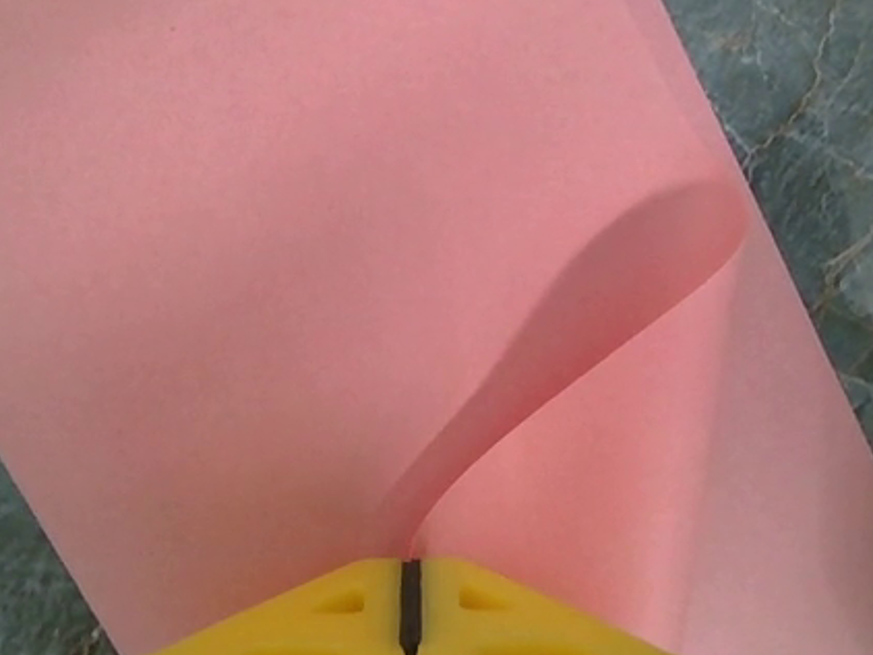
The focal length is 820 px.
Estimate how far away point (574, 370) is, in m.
0.101
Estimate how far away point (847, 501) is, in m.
0.111
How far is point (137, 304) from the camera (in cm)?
8.9
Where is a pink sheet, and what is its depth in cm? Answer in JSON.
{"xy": [274, 143], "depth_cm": 9.3}
